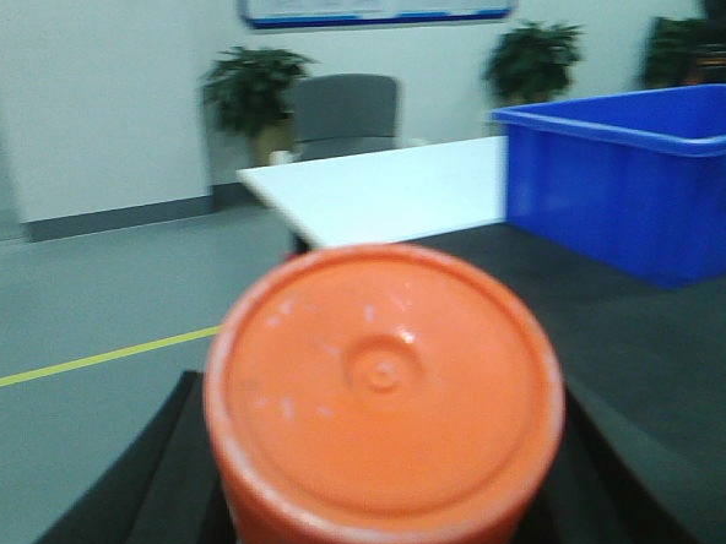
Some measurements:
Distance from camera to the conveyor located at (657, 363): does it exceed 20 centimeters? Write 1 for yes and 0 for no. 1
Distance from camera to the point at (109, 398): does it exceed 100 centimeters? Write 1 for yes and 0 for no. 1
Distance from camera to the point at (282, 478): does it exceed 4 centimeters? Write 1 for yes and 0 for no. 1
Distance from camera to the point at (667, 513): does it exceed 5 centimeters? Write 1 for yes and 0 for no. 1
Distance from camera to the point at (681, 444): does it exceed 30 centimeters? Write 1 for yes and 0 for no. 1
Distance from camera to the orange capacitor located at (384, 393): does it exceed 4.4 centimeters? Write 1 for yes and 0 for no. 1
